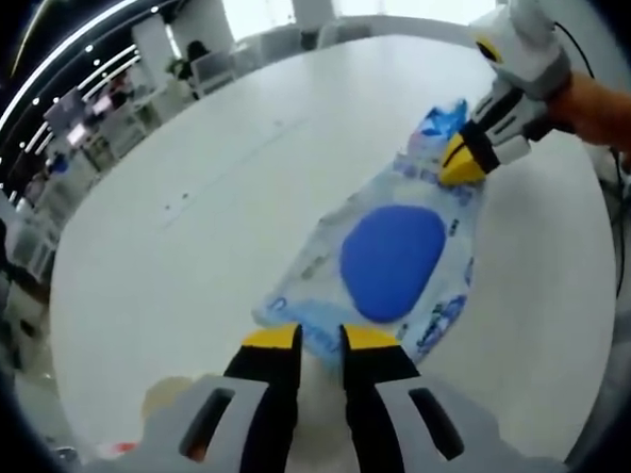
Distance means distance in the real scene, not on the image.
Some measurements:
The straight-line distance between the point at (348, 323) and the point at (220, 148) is 35.2 cm.
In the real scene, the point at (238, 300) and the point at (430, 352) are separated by 16.0 cm, point to point.
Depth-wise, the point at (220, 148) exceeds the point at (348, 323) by 20.5 cm.
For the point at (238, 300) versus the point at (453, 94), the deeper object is the point at (453, 94).
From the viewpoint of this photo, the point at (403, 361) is 7.8 cm away.
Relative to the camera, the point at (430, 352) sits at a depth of 13.2 cm.
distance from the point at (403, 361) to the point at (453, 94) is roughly 52.8 cm
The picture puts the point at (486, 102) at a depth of 14.1 cm.
